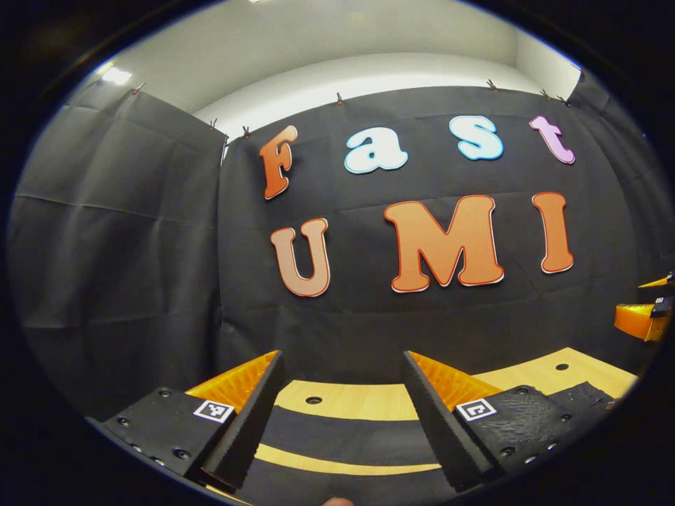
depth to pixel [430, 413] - 0.070 m
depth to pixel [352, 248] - 0.765 m
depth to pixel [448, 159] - 0.646 m
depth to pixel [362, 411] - 0.509 m
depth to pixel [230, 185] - 0.991 m
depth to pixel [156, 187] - 0.685 m
